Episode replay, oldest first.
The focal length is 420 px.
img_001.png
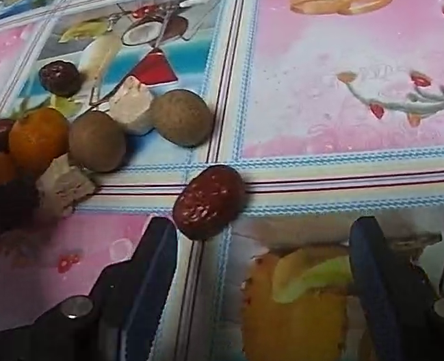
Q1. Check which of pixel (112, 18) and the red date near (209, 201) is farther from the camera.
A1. pixel (112, 18)

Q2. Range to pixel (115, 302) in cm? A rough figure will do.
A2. 9cm

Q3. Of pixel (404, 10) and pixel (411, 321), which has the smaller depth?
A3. pixel (411, 321)

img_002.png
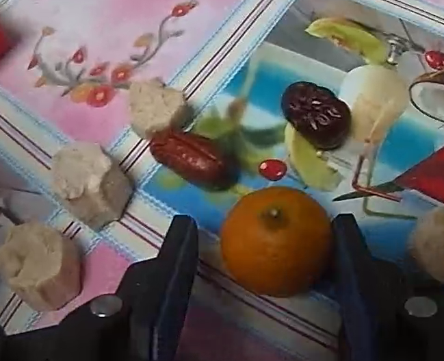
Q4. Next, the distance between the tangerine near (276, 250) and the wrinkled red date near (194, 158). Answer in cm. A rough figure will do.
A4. 5cm

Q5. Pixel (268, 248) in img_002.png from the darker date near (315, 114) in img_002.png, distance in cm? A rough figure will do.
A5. 5cm

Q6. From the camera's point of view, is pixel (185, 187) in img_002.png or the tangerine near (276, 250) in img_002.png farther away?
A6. pixel (185, 187) in img_002.png

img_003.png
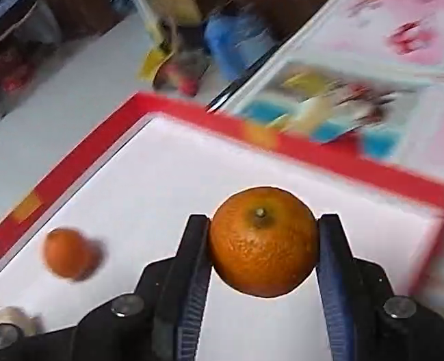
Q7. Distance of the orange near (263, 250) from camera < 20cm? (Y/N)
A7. Y

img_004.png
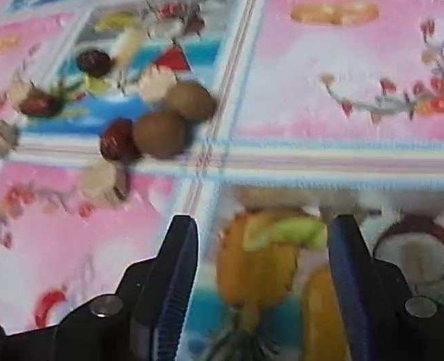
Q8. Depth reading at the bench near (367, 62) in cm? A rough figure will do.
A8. 21cm

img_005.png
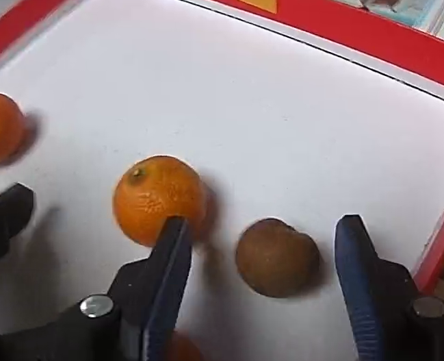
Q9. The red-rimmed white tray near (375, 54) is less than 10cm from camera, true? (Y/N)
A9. N

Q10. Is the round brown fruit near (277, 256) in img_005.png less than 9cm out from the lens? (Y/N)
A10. N

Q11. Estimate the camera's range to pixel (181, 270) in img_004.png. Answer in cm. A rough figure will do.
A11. 10cm

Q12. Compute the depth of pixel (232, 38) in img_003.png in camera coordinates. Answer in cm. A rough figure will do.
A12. 163cm

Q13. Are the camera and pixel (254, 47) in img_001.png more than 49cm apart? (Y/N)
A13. N

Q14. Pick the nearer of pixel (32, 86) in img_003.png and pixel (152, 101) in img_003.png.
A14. pixel (152, 101) in img_003.png

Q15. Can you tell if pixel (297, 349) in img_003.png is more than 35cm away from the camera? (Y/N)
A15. N

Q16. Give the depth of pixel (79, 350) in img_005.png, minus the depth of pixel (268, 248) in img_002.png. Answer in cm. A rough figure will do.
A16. -4cm

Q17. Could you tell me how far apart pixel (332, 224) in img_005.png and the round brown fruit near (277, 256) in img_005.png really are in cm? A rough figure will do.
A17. 3cm

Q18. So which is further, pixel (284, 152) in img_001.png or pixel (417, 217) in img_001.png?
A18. pixel (284, 152) in img_001.png

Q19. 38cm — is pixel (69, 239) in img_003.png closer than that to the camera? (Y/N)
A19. Y

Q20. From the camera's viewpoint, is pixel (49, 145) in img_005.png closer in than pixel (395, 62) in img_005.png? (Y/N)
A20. N

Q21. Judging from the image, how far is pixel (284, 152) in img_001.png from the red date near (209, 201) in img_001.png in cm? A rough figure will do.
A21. 4cm

